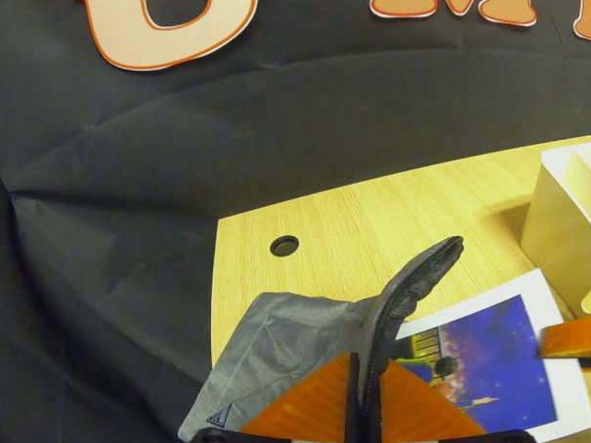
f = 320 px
> Find the distance between the spot at 257,312 and the camera. (in cm)
I'd estimate 45.1 centimeters.
> Find the distance between the spot at 265,124 and the camera. (in cm)
I'd estimate 55.9 centimeters.
> Find the distance between the spot at 489,199 and the camera. (in cm)
I'd estimate 56.8 centimeters.
> Find the distance between the spot at 253,400 and the camera. (in cm)
I'd estimate 33.4 centimeters.
